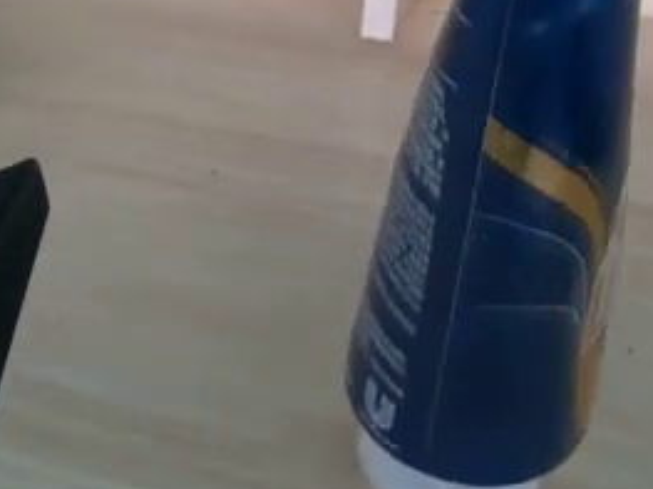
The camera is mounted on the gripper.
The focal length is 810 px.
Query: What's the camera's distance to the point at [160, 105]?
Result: 37.7 cm
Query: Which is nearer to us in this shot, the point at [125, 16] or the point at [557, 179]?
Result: The point at [557, 179]
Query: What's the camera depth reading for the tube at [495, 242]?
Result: 13.4 cm
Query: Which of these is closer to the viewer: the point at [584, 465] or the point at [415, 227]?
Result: The point at [415, 227]
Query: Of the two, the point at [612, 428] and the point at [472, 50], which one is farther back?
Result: The point at [612, 428]
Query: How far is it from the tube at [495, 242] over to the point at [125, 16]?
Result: 38.3 cm
